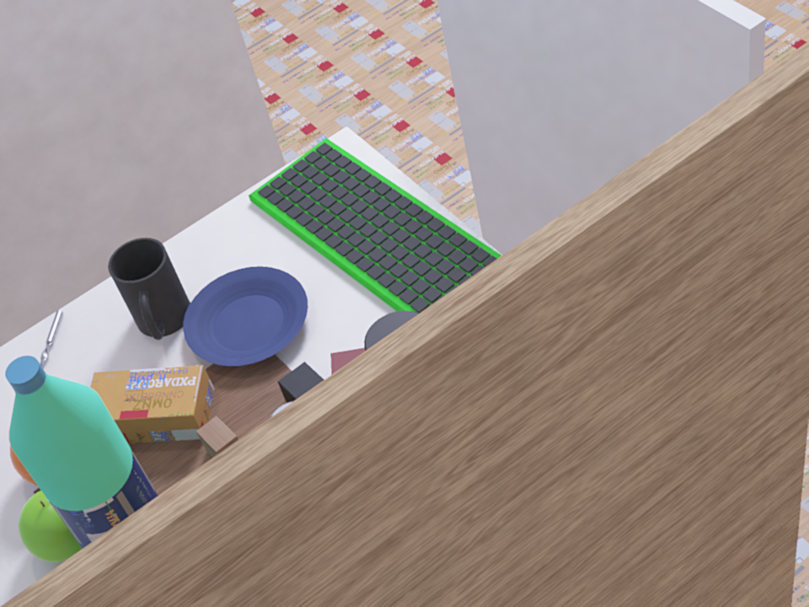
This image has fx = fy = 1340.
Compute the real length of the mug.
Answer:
roughly 0.12 meters
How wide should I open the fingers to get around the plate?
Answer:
roughly 0.15 meters
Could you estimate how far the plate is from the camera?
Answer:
roughly 1.54 meters
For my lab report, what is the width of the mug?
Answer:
roughly 0.07 meters
